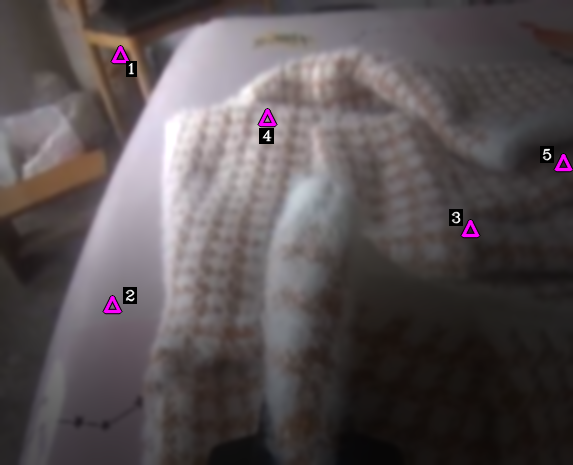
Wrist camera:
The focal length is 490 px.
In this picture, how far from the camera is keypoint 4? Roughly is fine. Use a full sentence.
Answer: The photo places keypoint 4 at a depth of 28 centimeters.
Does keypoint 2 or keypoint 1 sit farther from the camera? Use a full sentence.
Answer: Of keypoint 2 and keypoint 1, the camera is farther from keypoint 1.
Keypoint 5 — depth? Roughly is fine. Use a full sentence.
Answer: Relative to the camera, keypoint 5 sits at a depth of 21 centimeters.
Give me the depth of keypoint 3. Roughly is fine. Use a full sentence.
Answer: From the lens, keypoint 3 is about 18 centimeters away.
